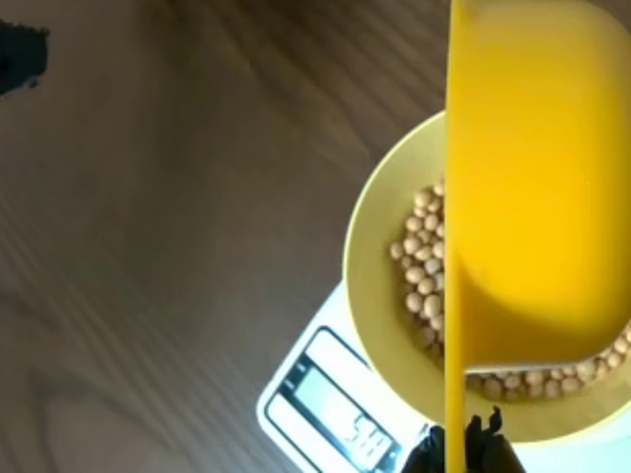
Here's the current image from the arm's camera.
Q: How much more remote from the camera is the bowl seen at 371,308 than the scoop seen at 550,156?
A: Around 16.1 cm deeper.
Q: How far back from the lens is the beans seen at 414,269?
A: The beans seen at 414,269 sits about 25.7 cm away.
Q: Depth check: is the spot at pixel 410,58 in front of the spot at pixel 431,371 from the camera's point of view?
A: No
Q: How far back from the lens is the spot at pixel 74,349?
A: The spot at pixel 74,349 sits about 40.8 cm away.
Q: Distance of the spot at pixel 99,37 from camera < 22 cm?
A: No
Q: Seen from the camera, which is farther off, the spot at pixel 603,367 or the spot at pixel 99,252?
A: The spot at pixel 99,252 is more distant.
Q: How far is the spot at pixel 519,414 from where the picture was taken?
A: 22.8 cm.
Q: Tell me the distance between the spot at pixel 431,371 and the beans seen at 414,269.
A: Best guess: 4.0 cm.
